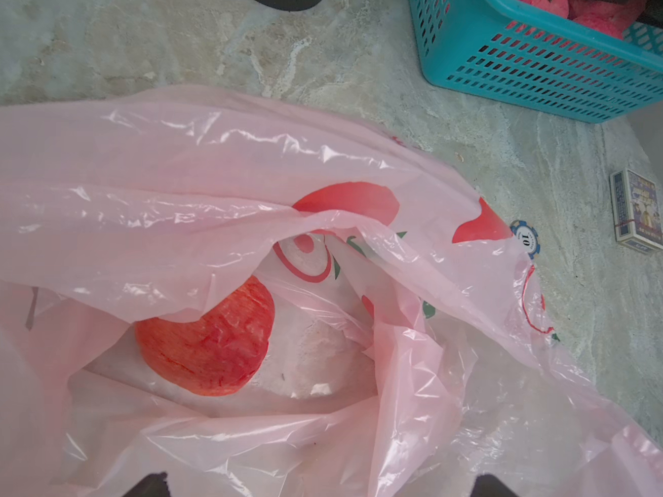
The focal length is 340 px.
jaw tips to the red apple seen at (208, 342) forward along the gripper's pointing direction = 0.074m.
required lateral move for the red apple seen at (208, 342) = Left.
